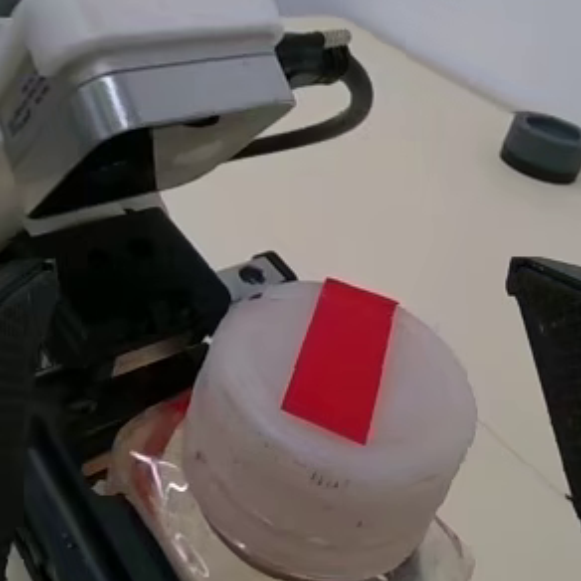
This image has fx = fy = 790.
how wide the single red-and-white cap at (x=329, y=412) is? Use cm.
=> 3.6 cm
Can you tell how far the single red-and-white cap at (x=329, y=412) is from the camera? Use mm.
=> 103 mm
